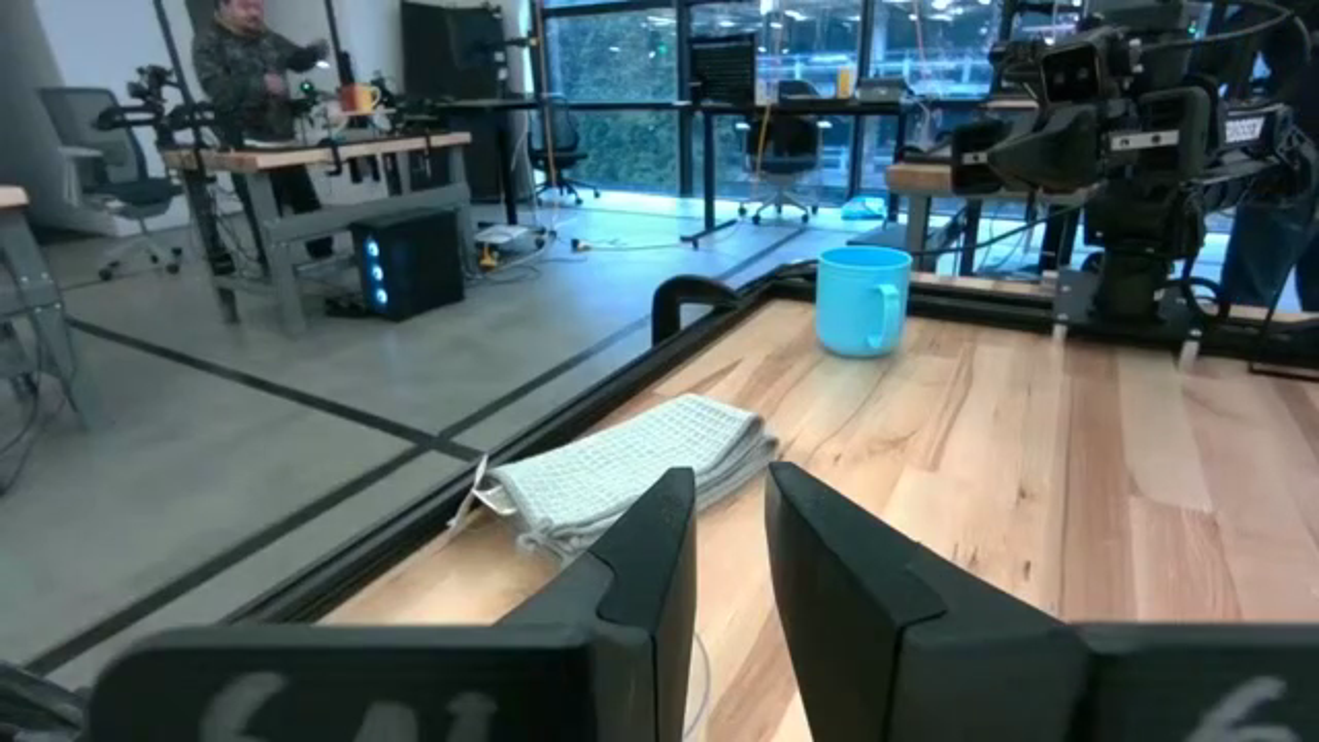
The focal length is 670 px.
What would you say the width of the large teal mug is?
=> Approx. 3.1 inches.
Not the pixel distance, the real one: how far is the cloth at (573,485) from the large teal mug at (862,279)?
=> Approx. 13.1 inches.
Which is at a greater distance from the camera, the cloth at (573,485) or the large teal mug?
=> The large teal mug.
